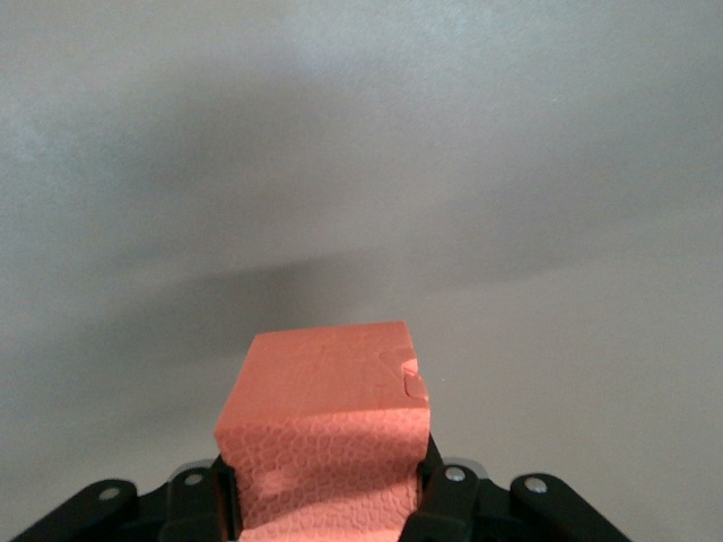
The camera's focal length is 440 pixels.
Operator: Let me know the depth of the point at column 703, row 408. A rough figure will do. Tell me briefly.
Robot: 37 cm.
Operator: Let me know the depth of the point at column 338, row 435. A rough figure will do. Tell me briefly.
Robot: 12 cm.
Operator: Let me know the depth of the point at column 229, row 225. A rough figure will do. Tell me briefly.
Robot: 28 cm.
